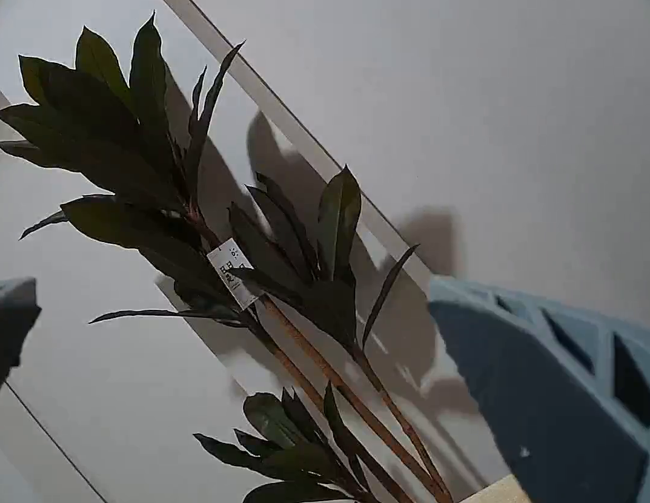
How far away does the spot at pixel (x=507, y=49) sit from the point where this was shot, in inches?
about 52.3 inches
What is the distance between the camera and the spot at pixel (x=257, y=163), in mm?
about 1298 millimeters
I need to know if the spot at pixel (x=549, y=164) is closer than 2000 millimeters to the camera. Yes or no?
yes
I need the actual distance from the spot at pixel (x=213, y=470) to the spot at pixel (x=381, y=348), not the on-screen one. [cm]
about 74.5 centimeters
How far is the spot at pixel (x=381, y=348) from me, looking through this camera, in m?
about 1.385 meters
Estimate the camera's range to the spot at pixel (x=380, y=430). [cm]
about 122.4 centimeters
